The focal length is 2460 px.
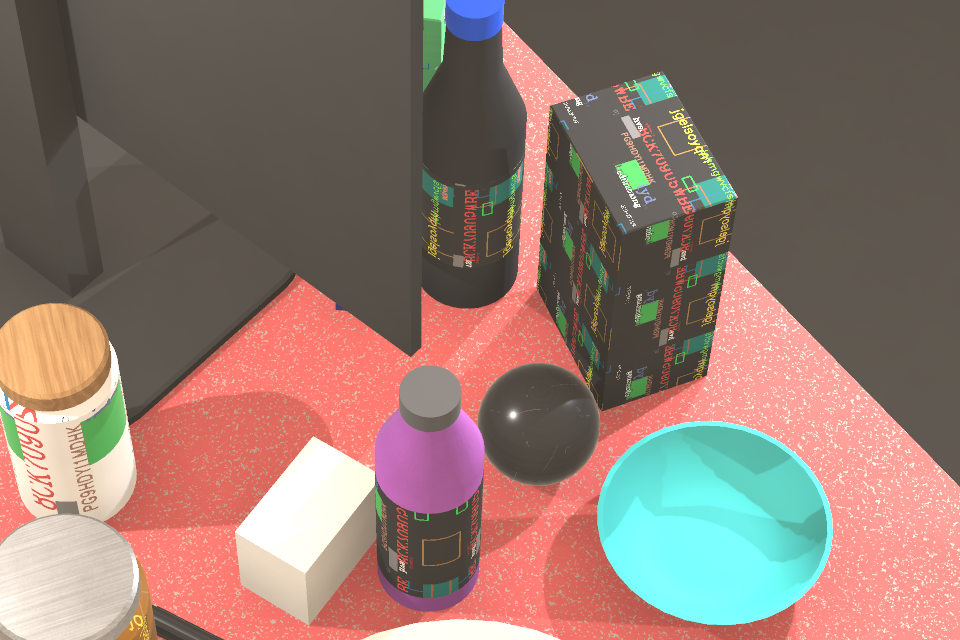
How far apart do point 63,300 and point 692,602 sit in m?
0.398

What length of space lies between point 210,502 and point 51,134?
217 mm

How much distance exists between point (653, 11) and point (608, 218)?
154.8cm

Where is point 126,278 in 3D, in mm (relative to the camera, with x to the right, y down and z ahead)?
(-203, -24, 1411)

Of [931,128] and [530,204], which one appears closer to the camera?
[530,204]

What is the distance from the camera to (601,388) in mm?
1363

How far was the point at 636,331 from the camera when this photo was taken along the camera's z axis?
1324 millimetres

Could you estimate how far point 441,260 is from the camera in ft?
4.544

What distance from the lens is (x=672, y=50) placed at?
2737 mm

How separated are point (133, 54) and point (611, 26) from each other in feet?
5.214

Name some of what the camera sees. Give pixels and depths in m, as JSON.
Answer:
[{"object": "jar", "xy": [65, 413], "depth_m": 1.235}, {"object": "block", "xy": [308, 531], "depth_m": 1.265}]

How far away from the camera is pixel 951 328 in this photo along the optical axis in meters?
2.527

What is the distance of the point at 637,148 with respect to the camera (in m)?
1.275

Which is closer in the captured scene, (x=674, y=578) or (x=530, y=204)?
(x=674, y=578)

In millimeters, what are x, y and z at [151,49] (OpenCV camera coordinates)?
(-160, -131, 1194)

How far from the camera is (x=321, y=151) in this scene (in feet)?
3.751

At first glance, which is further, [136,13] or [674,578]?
[674,578]

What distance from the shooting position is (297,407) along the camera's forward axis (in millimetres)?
1375
